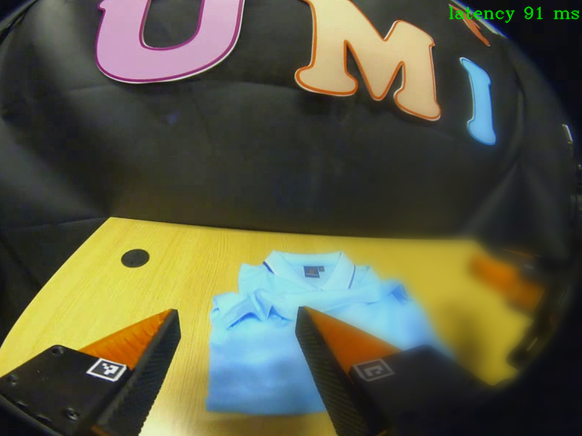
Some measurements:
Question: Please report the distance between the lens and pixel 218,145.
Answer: Its depth is about 0.370 m.

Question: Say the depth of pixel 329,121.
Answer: I'd estimate 0.373 m.

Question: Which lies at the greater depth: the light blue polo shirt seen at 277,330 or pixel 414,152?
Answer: Pixel 414,152, I'd say.

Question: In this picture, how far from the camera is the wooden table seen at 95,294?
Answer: The depth is 0.230 m.

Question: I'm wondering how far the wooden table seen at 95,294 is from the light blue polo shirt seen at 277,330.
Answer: About 0.266 m.

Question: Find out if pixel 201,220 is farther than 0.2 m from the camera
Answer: yes

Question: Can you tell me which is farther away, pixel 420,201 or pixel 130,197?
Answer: It's pixel 420,201.

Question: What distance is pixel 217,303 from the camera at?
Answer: Close to 0.287 m.

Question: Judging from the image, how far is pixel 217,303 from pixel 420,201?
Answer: Best guess: 0.474 m.

